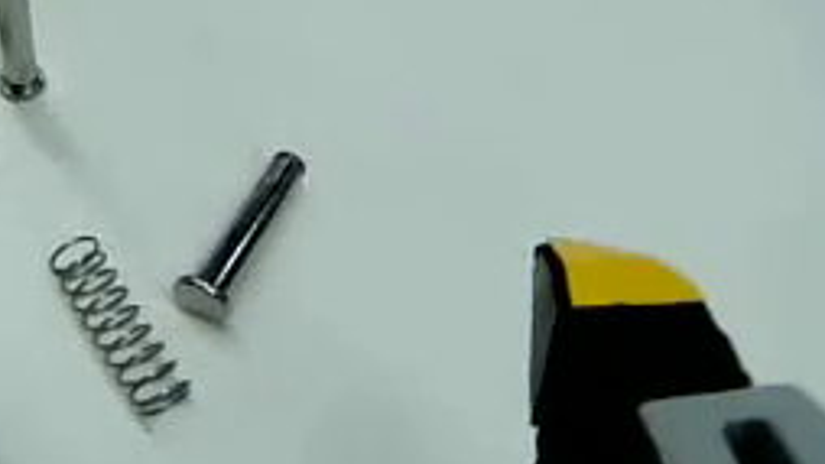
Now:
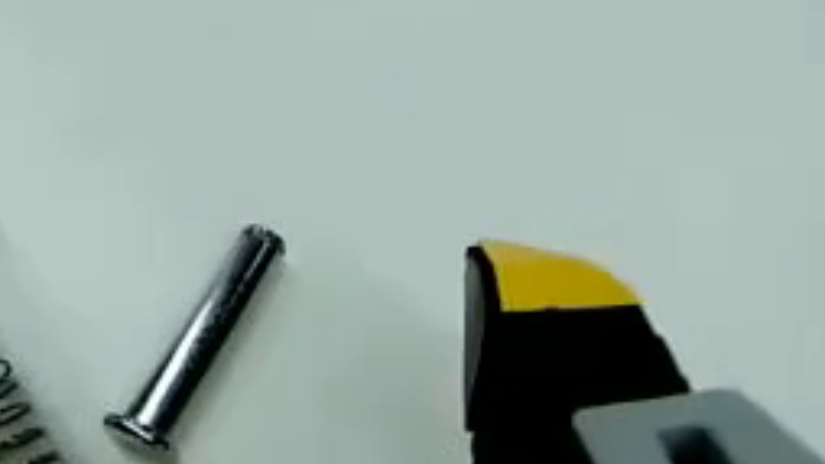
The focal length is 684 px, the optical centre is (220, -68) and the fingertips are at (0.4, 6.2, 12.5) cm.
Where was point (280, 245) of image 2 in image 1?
[302, 166]
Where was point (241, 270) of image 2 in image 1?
[276, 182]
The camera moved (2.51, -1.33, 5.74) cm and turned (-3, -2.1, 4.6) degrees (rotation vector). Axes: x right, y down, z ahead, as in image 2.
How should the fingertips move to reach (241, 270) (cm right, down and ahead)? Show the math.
In image 1: (276, 182)
Lens distortion: too large to triangulate
Estimated depth: about 13.7 cm
Right of the camera: about 0.5 cm
Down from the camera: about 7.4 cm
From the fingertips = (right, down, depth) - fingertips = (0.5, 7.4, 13.7) - (0.4, 6.2, 12.5) = (0.1, 1.2, 1.2) cm
If I closed now, would that point be between the fingertips? maybe
